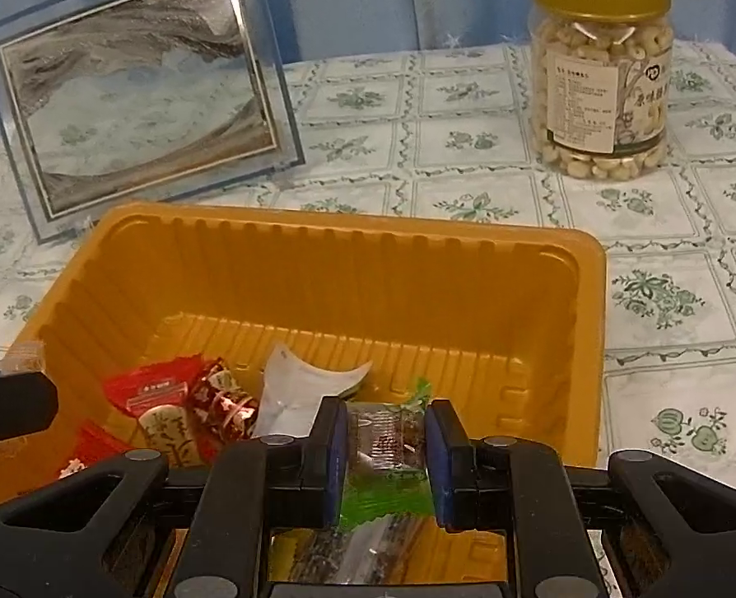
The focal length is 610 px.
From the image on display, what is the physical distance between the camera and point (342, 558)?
226 millimetres

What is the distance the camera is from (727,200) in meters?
0.359

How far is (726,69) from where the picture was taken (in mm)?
486

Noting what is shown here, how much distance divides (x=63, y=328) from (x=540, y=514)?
287 mm

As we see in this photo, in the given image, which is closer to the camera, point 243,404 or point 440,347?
point 243,404

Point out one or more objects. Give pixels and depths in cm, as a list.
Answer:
- peanut jar (601,69): 34.0 cm
- green-wrapped snack (388,455): 12.4 cm
- white wrapper (297,380): 29.5 cm

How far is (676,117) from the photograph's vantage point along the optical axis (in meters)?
0.436

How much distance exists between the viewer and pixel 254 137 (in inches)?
16.94

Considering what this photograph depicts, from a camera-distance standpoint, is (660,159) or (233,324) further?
(660,159)

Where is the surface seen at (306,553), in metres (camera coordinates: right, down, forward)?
(-0.025, 0.102, 0.232)

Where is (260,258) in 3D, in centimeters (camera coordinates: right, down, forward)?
(-5.6, -2.1, 31.6)

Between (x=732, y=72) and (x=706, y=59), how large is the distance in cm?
3.2

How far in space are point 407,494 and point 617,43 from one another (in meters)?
0.313

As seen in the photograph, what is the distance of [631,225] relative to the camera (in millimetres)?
359

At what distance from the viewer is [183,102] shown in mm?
411

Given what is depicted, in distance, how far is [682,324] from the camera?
299mm

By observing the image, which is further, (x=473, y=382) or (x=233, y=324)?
(x=233, y=324)

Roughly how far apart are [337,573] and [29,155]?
0.364 meters
